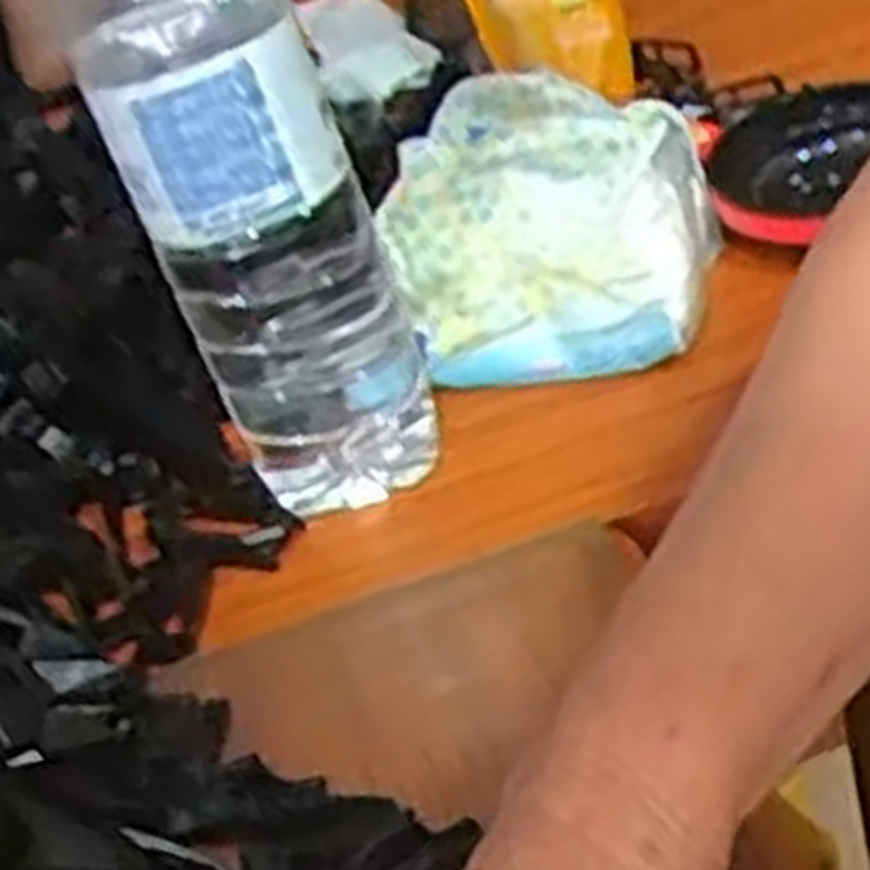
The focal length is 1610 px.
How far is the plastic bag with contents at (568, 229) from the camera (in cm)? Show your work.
Opposite edges: (378, 229), (719, 229)
Physical span ≈ 11.7 cm
Span in the image = 719 − 378 = 341 px
Distance = focal length × physical span ÷ span in the image = 1610 × 11.7 ÷ 341 = 55.2 cm
